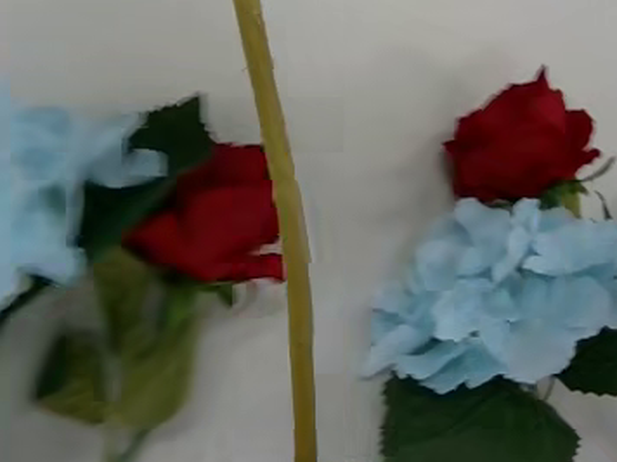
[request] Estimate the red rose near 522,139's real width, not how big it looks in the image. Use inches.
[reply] 2.3 in
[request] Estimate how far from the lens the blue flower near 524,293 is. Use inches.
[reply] 13.1 in
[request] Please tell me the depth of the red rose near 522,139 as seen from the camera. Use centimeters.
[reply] 36.6 cm
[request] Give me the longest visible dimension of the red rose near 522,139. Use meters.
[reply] 0.084 m
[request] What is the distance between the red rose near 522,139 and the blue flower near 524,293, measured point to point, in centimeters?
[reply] 8.4 cm
